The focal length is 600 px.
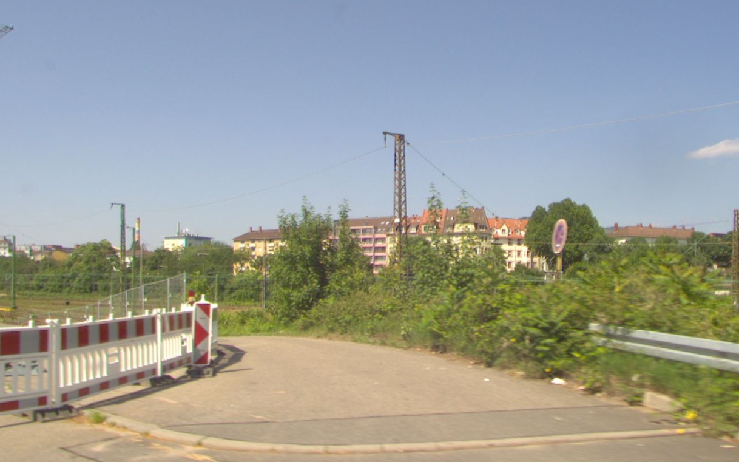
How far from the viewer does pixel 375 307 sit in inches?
709

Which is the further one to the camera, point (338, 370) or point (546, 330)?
point (338, 370)

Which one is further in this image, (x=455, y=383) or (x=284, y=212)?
(x=284, y=212)

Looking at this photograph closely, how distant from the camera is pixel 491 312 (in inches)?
450

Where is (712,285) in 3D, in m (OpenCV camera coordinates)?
(7.70, 1.16, 13.01)

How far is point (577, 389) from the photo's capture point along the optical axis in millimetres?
7958

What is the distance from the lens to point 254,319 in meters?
25.8

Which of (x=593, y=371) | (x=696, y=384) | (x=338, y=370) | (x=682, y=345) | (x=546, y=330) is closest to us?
(x=696, y=384)

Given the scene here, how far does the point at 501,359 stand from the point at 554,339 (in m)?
1.63

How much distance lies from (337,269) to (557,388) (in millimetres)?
16619

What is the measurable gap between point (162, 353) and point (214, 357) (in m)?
3.32

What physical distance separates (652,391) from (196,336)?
7026mm

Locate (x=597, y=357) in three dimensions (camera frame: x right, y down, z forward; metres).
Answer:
(3.15, 1.68, 7.99)

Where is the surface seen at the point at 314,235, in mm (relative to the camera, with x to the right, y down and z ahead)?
(-2184, 179, 23991)

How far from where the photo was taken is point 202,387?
852 cm

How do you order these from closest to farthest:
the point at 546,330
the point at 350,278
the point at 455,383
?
1. the point at 455,383
2. the point at 546,330
3. the point at 350,278

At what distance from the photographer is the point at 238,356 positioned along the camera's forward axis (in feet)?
41.5

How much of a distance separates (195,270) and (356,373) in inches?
1118

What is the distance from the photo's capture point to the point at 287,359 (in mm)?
11892

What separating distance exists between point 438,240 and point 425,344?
5.34 meters

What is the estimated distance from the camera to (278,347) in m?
14.9

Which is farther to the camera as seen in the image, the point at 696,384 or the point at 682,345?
the point at 682,345

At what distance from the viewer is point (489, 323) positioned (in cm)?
1038
